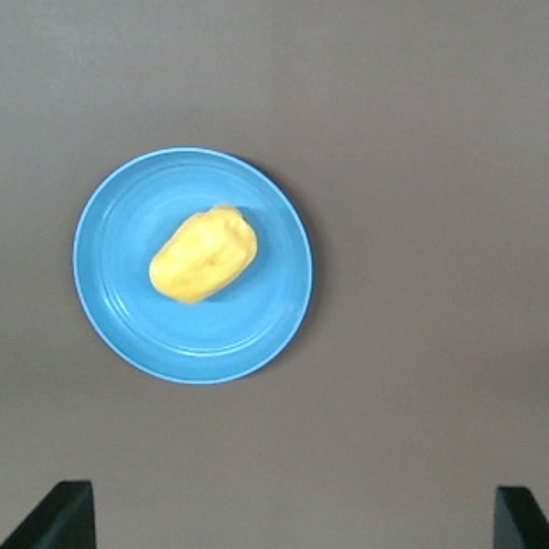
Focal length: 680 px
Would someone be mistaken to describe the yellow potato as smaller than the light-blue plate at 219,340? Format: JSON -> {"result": "no"}
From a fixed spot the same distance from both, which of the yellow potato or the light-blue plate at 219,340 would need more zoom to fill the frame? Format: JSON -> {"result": "the yellow potato"}
